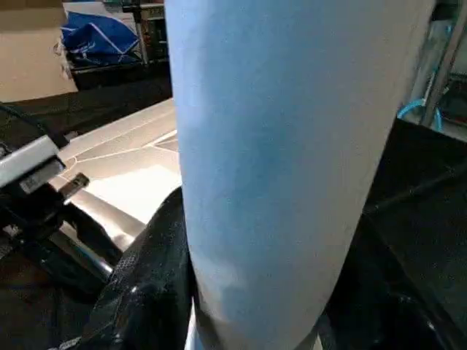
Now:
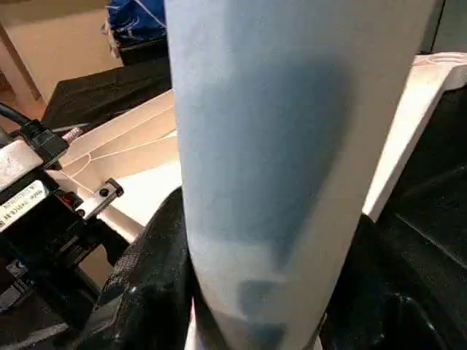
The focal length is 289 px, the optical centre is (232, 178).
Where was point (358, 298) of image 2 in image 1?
on the gripper
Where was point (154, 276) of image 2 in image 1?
on the gripper
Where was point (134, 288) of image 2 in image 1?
on the gripper
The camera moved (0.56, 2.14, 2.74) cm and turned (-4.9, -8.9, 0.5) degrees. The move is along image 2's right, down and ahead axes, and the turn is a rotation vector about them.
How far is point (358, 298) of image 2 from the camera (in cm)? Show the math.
Same point in image 1: it moves with the camera, so can't triangulate
Estimated depth ≈ 6.6 cm
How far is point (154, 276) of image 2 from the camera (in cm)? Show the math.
Same point in image 1: it moves with the camera, so can't triangulate
Estimated depth ≈ 6.1 cm
